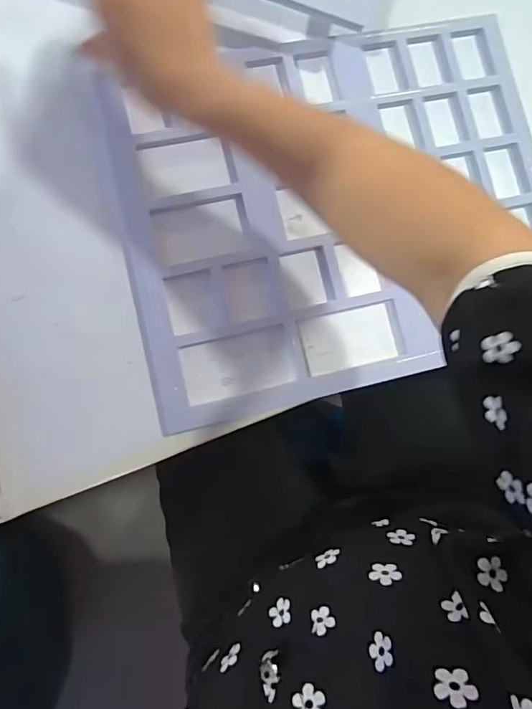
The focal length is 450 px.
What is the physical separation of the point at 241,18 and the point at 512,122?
11.90 inches

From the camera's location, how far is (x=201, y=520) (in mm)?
482

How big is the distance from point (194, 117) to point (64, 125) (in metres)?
0.179

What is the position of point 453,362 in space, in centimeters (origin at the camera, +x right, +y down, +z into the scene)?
(10.2, 0.3, 25.6)

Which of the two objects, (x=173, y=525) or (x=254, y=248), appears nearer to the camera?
(x=254, y=248)

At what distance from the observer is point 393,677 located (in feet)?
0.744

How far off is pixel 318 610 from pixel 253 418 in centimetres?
17.8

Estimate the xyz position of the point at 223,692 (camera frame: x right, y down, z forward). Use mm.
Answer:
(-25, 191, 272)

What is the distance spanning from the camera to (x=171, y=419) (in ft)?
1.317

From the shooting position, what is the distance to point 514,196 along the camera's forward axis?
0.483 metres

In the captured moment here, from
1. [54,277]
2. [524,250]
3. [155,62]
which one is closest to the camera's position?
[524,250]

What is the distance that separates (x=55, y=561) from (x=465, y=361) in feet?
3.190

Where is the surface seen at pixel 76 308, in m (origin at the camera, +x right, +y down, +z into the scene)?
(-0.173, -0.042, 0.396)

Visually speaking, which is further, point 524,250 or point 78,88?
point 78,88

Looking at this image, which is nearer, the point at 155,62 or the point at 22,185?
the point at 155,62

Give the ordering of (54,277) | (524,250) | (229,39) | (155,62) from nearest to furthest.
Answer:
(524,250) → (155,62) → (54,277) → (229,39)

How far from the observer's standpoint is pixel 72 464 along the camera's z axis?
0.399m

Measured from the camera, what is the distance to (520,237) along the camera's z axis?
0.835ft

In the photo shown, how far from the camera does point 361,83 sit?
0.452 meters

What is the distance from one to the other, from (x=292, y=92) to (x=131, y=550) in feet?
3.231

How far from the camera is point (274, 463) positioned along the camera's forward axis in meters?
0.500

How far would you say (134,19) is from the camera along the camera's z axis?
0.285 m

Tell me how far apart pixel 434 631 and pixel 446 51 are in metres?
0.527
